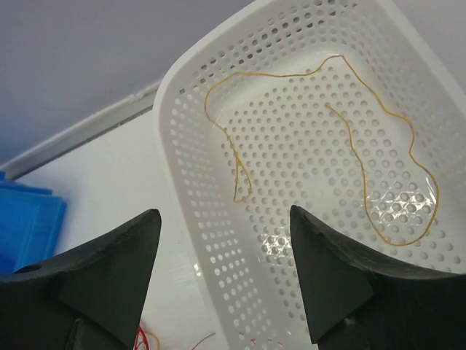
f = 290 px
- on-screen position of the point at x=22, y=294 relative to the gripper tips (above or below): below
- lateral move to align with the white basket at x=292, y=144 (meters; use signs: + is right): +0.07
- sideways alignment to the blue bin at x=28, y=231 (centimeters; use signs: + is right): -28
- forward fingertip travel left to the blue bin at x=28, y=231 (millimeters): 118
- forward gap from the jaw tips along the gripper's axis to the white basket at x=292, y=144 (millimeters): 153
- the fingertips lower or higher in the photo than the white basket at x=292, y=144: lower
